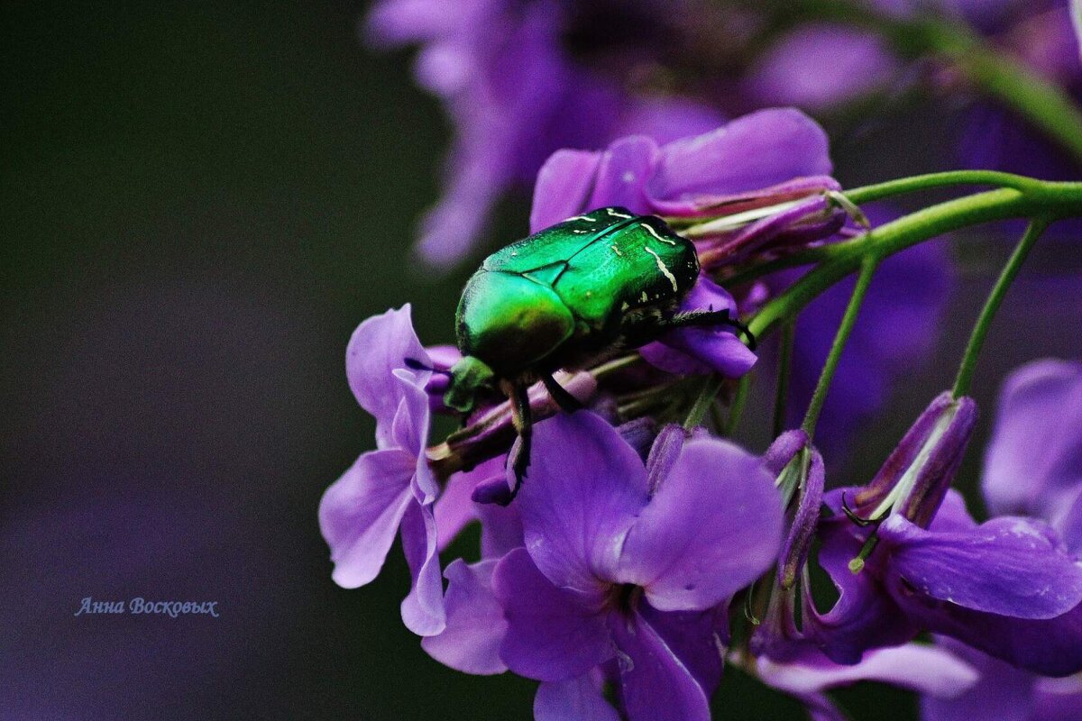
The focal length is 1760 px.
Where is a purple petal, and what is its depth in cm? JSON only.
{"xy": [876, 667], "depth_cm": 12.9}
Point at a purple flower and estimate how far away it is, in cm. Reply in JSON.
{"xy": [388, 473], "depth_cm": 11.5}
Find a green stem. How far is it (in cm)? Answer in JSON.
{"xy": [940, 183], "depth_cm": 11.4}
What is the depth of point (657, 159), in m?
0.124
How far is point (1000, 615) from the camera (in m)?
0.110
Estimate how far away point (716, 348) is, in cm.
10.9
